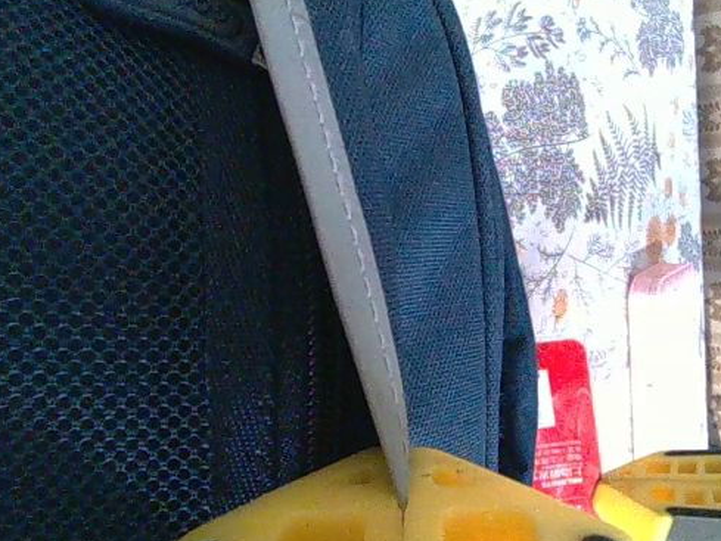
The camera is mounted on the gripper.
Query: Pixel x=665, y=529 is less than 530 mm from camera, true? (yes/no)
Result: Yes.
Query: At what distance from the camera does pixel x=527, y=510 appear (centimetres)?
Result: 7 cm.
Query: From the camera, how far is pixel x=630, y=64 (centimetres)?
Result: 44 cm.
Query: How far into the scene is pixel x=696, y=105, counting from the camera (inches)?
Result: 22 in.
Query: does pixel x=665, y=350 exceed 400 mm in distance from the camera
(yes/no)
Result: Yes.
